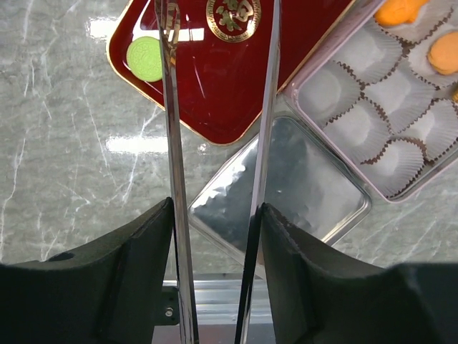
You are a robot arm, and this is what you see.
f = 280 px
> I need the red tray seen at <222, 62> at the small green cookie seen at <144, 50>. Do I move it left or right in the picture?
Left.
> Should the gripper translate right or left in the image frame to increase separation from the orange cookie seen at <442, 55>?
Left.
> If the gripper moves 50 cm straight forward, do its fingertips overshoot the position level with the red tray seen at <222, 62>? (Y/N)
Y.
